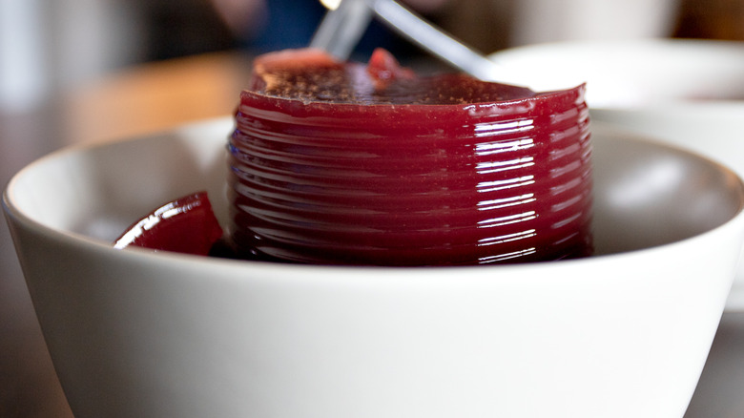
The cranberry sauce cylinder near (406,167) — how long is it? No need to be exact. Approx. 7 centimetres.
i need the depth for the cranberry sauce cylinder near (406,167)
No need to be exact. Approx. 24 centimetres.
